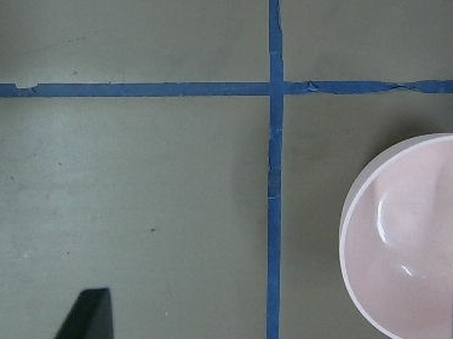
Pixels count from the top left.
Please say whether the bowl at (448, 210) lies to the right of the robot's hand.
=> Yes.
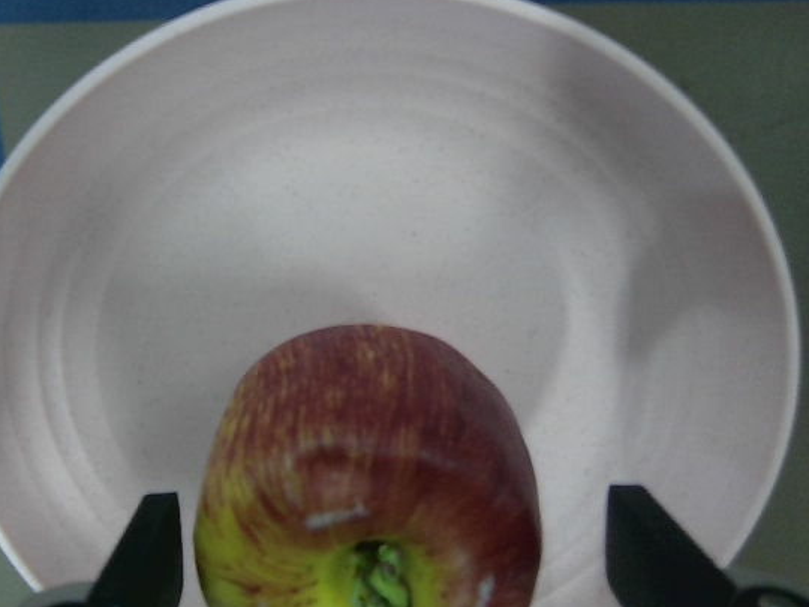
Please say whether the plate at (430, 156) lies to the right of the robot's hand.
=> Yes.
